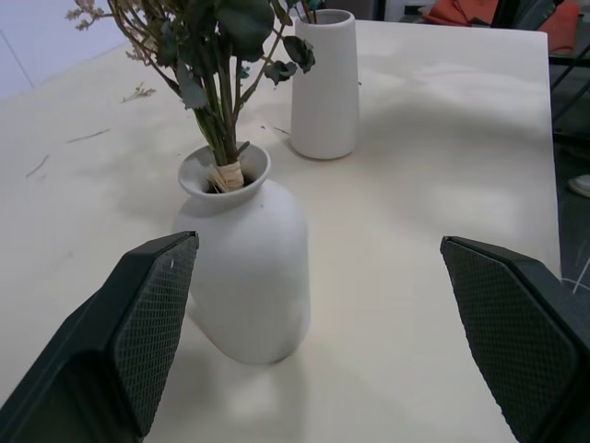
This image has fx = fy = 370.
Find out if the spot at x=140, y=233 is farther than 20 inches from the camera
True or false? False
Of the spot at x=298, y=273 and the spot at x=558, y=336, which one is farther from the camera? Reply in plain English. The spot at x=298, y=273 is further away.
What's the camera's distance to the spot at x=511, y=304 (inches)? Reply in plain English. The spot at x=511, y=304 sits about 2.8 inches away.
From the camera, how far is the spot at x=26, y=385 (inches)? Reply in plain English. Estimated at 2.1 inches.
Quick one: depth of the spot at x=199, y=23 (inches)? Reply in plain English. It's 5.2 inches away.
